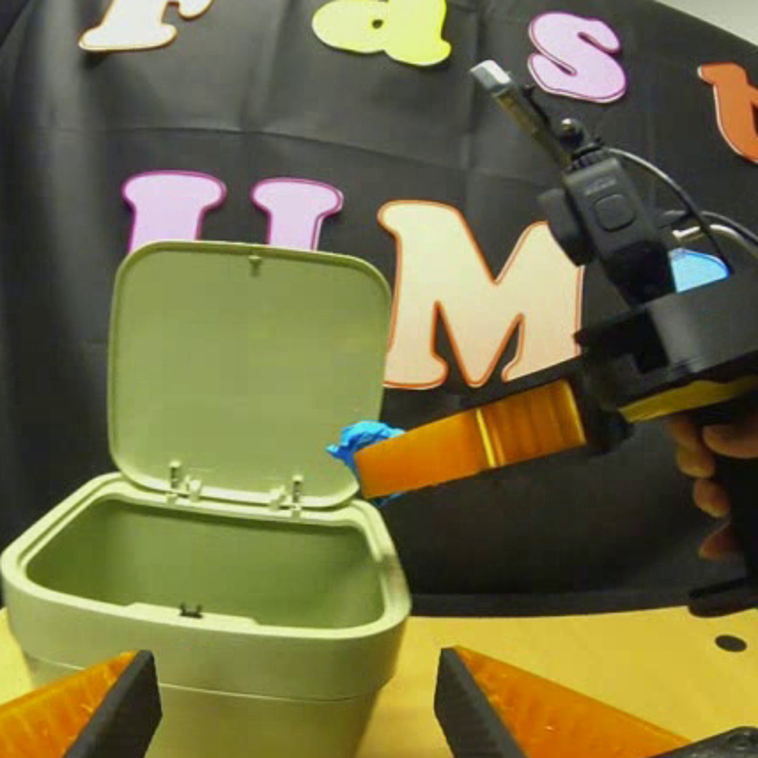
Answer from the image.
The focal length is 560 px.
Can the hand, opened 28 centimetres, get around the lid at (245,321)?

yep

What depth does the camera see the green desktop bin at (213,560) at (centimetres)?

around 41.1 centimetres

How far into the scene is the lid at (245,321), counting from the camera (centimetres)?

around 36.4 centimetres

